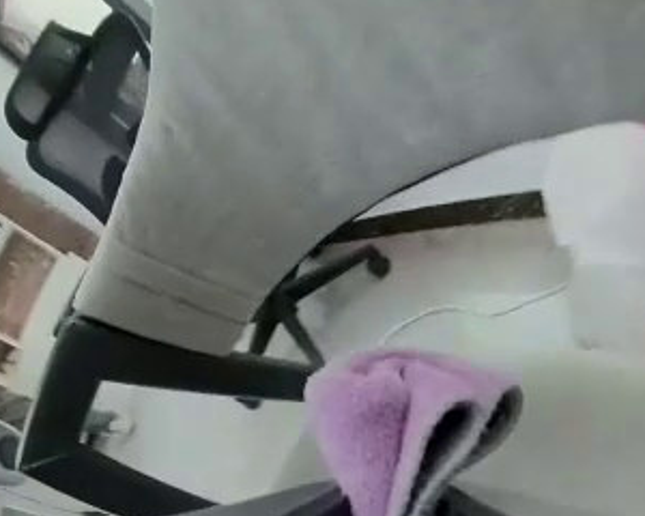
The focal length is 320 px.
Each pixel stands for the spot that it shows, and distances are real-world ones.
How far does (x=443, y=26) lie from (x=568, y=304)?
2.091 feet

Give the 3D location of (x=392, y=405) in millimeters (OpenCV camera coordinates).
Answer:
(19, 42, 85)

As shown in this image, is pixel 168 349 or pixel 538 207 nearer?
pixel 168 349

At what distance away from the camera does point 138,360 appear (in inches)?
8.39

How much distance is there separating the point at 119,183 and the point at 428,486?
108.2 centimetres

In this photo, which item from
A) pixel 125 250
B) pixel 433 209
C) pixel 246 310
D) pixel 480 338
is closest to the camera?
pixel 125 250

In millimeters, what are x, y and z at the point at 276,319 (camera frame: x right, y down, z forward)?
(-149, 190, 1022)

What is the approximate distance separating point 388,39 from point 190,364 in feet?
0.794

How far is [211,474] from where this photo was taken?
1038mm

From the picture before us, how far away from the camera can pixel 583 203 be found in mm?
261

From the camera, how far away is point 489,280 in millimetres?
736

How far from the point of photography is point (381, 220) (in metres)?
1.067

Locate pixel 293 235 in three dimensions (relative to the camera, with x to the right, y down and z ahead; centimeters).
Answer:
(-2.0, -1.6, 23.2)

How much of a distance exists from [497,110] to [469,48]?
0.035 metres

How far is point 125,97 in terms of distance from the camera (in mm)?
843

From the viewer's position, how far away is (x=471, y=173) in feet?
2.484

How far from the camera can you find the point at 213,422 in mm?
1188

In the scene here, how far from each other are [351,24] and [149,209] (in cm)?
15.3

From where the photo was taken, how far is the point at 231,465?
99.6 centimetres

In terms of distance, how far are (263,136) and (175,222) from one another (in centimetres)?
7.6

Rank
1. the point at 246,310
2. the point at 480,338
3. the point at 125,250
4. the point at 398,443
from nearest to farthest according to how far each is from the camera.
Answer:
the point at 398,443, the point at 125,250, the point at 246,310, the point at 480,338

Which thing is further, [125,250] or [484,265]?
[484,265]
